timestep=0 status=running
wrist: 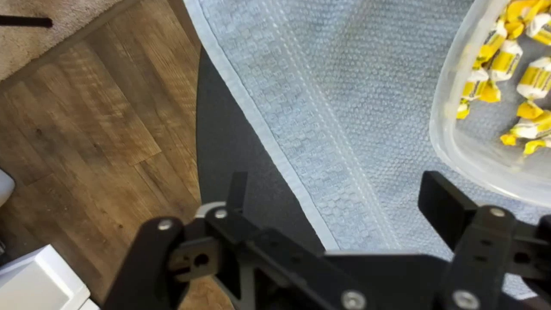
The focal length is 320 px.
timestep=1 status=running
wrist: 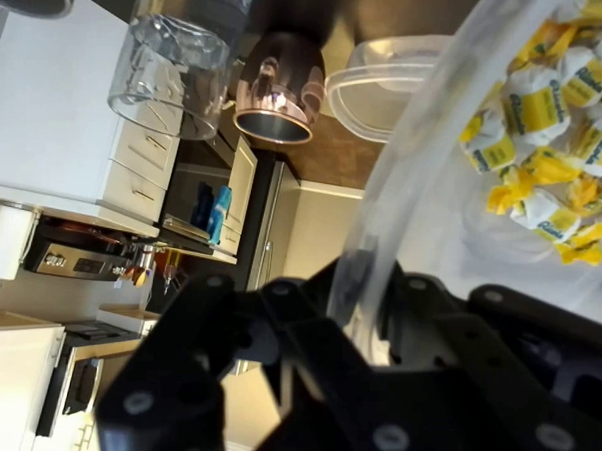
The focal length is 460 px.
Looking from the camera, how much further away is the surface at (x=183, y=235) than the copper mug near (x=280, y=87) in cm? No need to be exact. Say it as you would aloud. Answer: one hundred seventy-three centimetres
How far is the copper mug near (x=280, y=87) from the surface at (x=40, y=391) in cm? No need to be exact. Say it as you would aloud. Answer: one hundred eighty-nine centimetres
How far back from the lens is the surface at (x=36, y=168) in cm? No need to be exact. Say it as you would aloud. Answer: one hundred sixty-one centimetres
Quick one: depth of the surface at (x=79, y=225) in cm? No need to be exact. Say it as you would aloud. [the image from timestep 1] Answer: two hundred fifteen centimetres
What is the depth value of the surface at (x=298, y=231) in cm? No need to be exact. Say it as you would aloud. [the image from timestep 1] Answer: three hundred sixty-seven centimetres
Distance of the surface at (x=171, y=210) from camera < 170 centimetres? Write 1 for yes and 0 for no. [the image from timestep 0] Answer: 1
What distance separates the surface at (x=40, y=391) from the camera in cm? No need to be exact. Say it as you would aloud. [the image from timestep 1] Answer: one hundred eighty-one centimetres
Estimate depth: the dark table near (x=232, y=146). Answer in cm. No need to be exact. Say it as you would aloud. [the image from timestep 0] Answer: twenty-nine centimetres
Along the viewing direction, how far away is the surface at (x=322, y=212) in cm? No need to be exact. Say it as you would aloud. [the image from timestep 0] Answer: thirty centimetres
